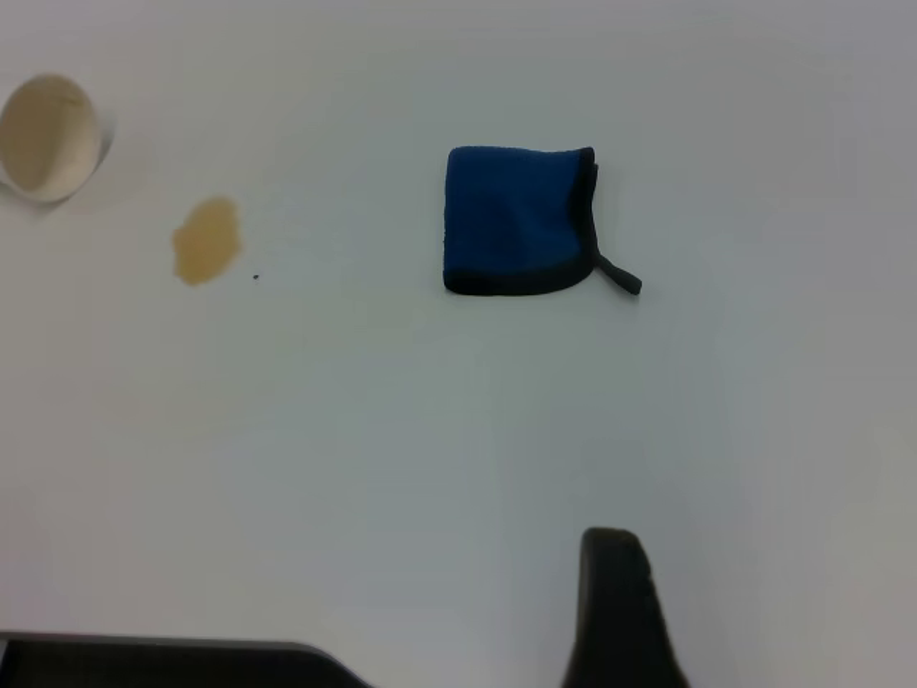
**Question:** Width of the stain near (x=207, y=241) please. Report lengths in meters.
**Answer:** 0.048 m

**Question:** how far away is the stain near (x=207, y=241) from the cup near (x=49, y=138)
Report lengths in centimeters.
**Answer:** 14.5 cm

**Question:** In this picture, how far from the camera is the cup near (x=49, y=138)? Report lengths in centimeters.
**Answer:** 64.1 cm

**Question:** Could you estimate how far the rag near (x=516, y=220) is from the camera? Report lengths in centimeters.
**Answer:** 60.0 cm

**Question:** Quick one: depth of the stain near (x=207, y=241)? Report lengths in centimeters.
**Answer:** 61.7 cm

